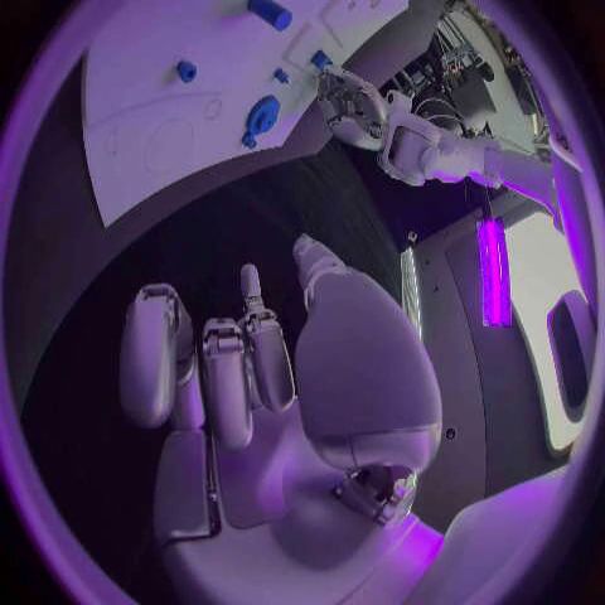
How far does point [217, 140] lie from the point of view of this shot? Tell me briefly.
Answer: Approximately 18.3 centimeters.
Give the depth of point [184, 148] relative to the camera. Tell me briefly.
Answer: The camera is 14.6 centimeters from point [184, 148].
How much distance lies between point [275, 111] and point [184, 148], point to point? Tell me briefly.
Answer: 14.8 centimeters or so.
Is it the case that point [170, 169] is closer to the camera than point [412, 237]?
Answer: Yes.
